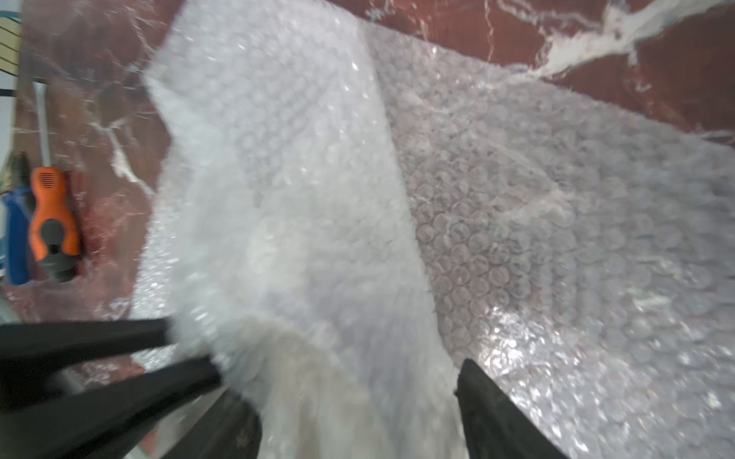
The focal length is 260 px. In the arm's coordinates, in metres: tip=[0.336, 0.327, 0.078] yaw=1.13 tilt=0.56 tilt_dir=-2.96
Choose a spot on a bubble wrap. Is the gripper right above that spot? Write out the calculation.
Bubble wrap: at (570, 233)
Where the gripper would land: (398, 315)
Gap right in the image: about 0.083 m
Gap up in the image: about 0.048 m
Image right, in the arm's axes = (cos(yaw), sin(yaw)) = (cos(1.13), sin(1.13)) = (0.427, 0.904)
Image up, in the arm's axes = (-sin(yaw), cos(yaw)) = (-0.904, 0.427)
Move = gap right * image right + gap up * image up = 0.083 * (0.427, 0.904) + 0.048 * (-0.904, 0.427) = (-0.008, 0.096) m
New position = tip + move = (0.336, 0.327) + (-0.008, 0.096) = (0.328, 0.423) m
Distance to move = sqrt((-0.008)^2 + 0.096^2) = 0.096 m
Lined up (within 0.02 m)? 0.096 >= 0.02, so no
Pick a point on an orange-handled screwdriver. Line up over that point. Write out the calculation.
Orange-handled screwdriver: at (54, 244)
Where the gripper would land: (398, 315)
Gap right in the image: about -0.344 m
Gap up in the image: about 0.027 m
Image right, in the arm's axes = (cos(yaw), sin(yaw)) = (cos(1.13), sin(1.13)) = (0.427, 0.904)
Image up, in the arm's axes = (-sin(yaw), cos(yaw)) = (-0.904, 0.427)
Move = gap right * image right + gap up * image up = -0.344 * (0.427, 0.904) + 0.027 * (-0.904, 0.427) = (-0.171, -0.299) m
New position = tip + move = (0.336, 0.327) + (-0.171, -0.299) = (0.165, 0.028) m
Distance to move = sqrt((-0.171)^2 + (-0.299)^2) = 0.344 m
Lined up before moving (within 0.02 m)? 0.344 >= 0.02, so no
